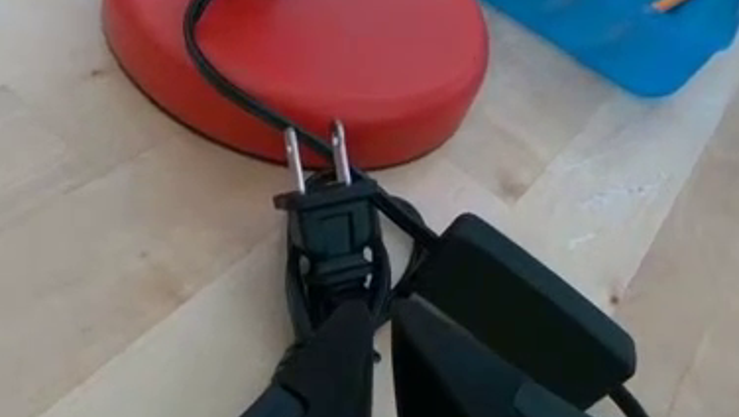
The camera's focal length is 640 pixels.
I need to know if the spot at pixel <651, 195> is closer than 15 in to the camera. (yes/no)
Yes.

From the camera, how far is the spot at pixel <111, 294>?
6.3 in.

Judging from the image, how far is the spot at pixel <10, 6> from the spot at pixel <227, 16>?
3.1 in.

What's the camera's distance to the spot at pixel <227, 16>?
8.0 in.

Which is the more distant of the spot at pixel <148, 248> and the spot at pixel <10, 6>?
The spot at pixel <10, 6>.

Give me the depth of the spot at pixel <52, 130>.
7.2 in.

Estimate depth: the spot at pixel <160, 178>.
7.3 in.

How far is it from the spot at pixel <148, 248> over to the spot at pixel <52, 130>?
2.0 in.

